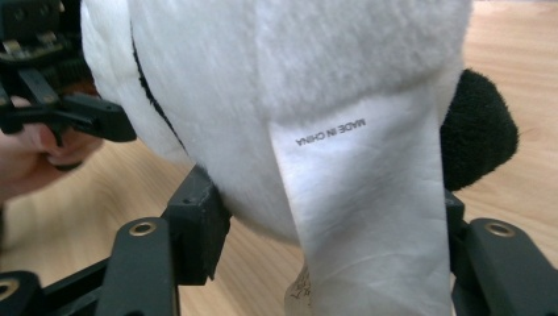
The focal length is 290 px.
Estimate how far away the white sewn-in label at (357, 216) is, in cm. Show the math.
Physical span: about 3.2 cm
Opposite edges: (298, 229), (442, 198)
Span in pixels = sqrt((442 - 298)^2 + (229 - 198)^2) = 147 px
Depth = focal length * physical span / span in pixels = 290 * 3.2 / 147 = 6.3 cm
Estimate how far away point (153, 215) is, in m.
0.289
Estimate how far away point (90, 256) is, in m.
0.282
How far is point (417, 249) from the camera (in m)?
0.065
